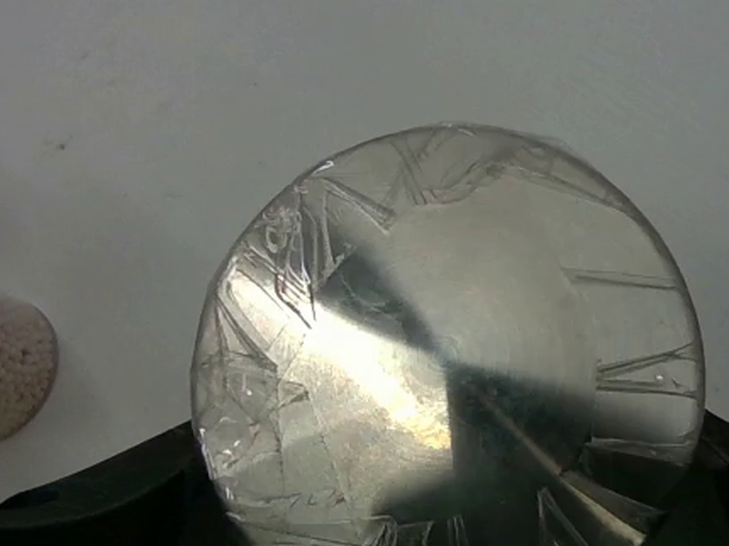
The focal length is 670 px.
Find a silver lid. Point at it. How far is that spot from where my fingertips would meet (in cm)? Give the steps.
Where the fingertips would meet: at (460, 377), depth ≈ 14.9 cm
Silver lid: at (450, 367), depth ≈ 8.7 cm
Forward = object depth - fingertip depth = 8.7 - 14.9 = -6.2 cm
Right of the fingertips ≈ -0.1 cm
Down from the fingertips ≈ -1.0 cm
Distance = sqrt(forward^2 + right^2 + down^2) = sqrt((-6.2)^2 + (-0.1)^2 + (-1.0)^2) = 6.3 cm
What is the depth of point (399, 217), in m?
0.091
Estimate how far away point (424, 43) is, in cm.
27.8
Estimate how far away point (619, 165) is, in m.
0.254
